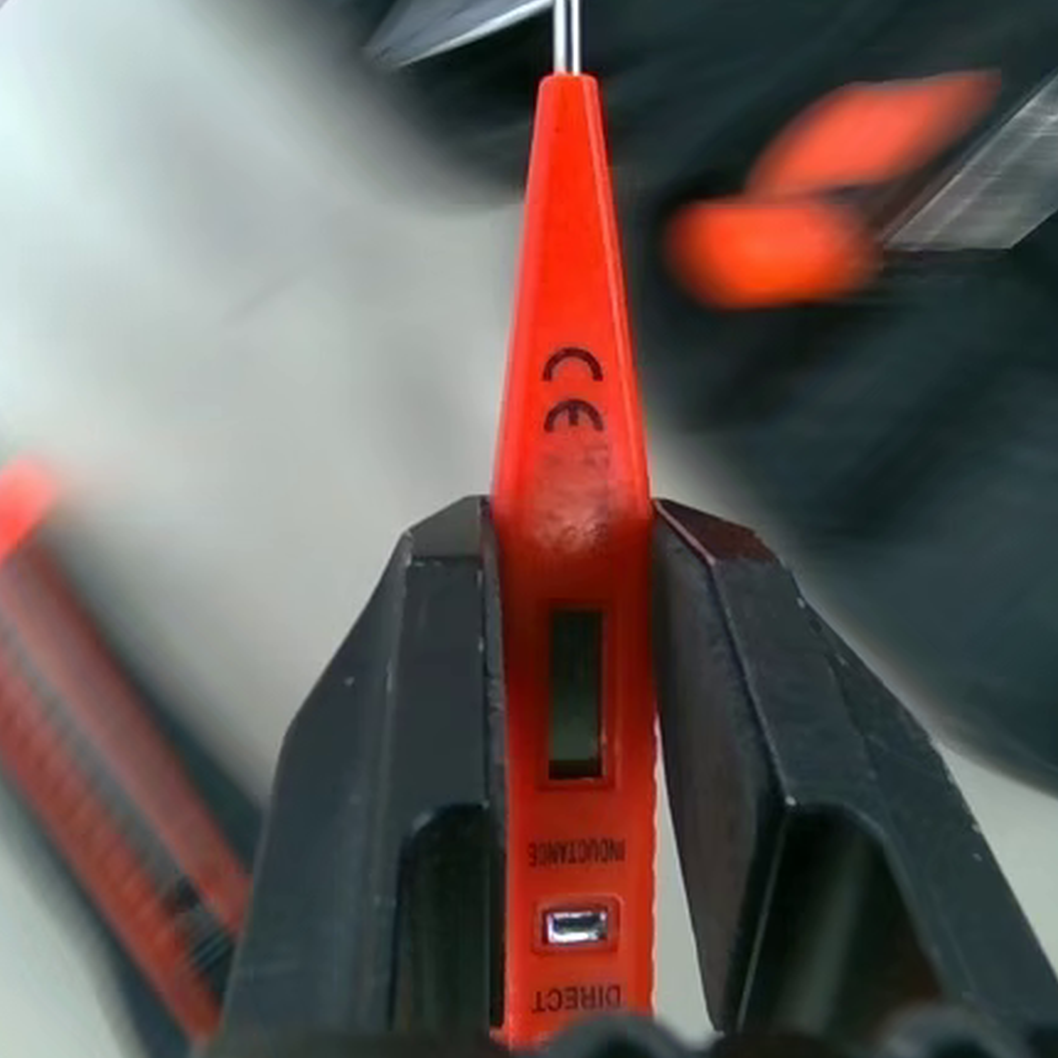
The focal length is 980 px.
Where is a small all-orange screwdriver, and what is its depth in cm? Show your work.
Position in the image: (564, 259)
Edge pixels: (495, 467), (645, 464)
Apparent size = √((645 - 495)² + (467 - 464)²) = 150 px
Real size ≈ 1.4 cm
Depth = focal length × real size / apparent size = 980 × 1.4 / 150 = 9.1 cm
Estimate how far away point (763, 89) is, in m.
0.177
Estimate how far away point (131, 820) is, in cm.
16.2
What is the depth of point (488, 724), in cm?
6.4
